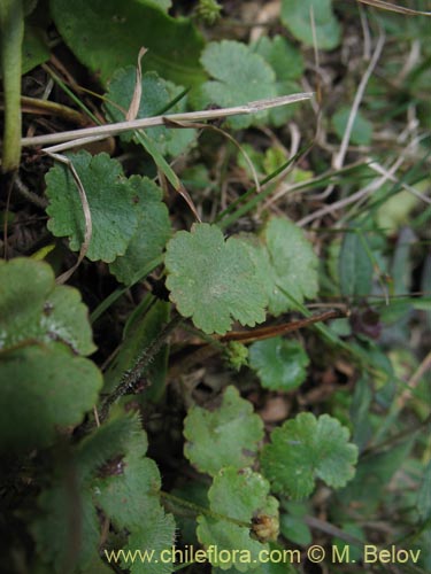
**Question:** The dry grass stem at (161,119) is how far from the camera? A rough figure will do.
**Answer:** 0.15 metres

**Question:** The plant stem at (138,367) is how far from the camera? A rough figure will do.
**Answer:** 0.14 metres

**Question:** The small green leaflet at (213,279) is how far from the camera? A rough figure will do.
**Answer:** 0.14 metres

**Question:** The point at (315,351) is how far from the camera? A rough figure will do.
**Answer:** 0.19 metres

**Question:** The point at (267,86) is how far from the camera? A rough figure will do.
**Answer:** 0.18 metres

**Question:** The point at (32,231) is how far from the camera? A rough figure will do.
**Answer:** 0.16 metres

